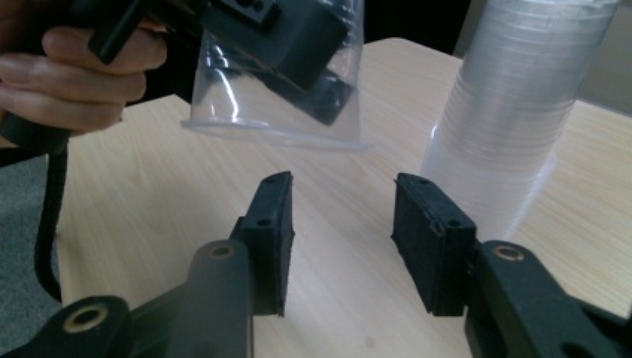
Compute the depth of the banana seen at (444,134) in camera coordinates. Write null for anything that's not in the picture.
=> null
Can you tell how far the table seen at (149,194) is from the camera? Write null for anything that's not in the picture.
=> 29.7 centimetres.
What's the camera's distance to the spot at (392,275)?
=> 23.2 centimetres.
